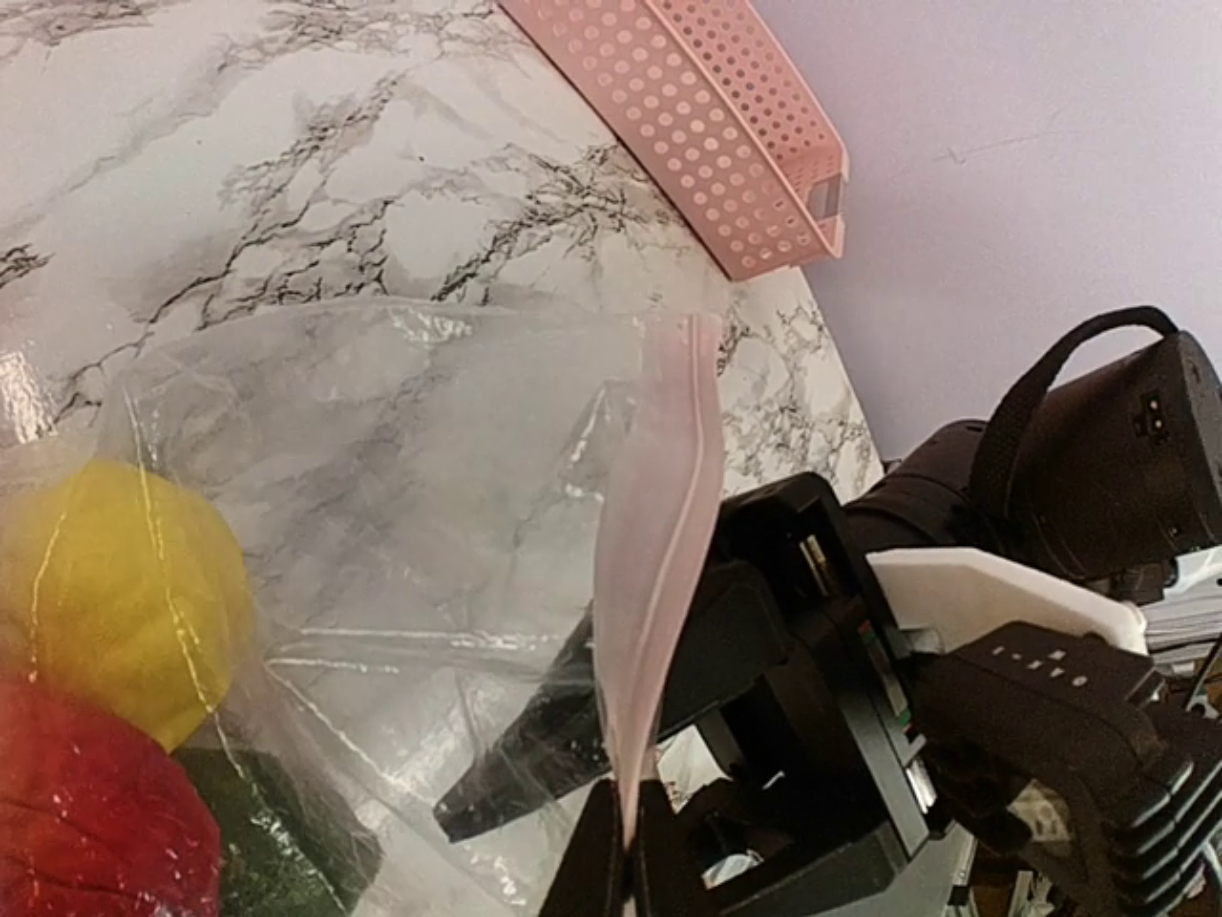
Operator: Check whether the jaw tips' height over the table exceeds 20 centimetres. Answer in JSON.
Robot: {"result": false}
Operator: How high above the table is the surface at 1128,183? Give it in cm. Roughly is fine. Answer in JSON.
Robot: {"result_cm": 32}
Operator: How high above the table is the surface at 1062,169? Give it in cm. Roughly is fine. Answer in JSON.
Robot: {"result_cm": 27}
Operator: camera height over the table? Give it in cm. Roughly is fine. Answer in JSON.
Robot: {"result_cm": 22}
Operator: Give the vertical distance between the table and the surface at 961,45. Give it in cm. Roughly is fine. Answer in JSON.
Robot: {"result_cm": 23}
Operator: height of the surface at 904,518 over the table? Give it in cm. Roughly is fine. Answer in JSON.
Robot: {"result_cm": 17}
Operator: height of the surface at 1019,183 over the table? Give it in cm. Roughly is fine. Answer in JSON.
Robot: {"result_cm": 22}
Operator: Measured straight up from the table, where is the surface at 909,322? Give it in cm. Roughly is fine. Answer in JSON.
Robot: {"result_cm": 7}
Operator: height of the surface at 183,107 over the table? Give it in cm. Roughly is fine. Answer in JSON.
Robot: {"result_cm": 0}
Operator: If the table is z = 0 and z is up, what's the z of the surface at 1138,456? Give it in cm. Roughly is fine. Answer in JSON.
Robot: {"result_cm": 23}
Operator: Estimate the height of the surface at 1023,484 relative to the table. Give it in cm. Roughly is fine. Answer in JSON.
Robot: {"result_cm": 20}
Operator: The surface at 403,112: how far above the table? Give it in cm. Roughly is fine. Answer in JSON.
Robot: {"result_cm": 0}
